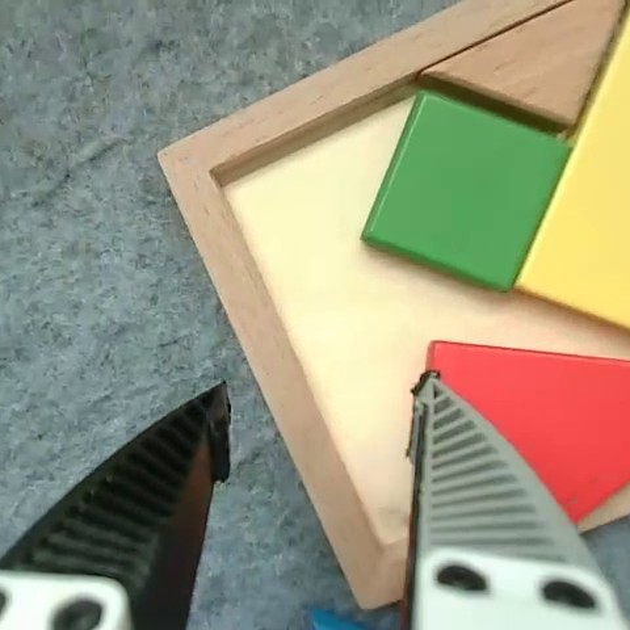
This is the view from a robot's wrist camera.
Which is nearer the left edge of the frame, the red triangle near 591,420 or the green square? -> the green square
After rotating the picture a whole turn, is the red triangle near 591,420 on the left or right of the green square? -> right
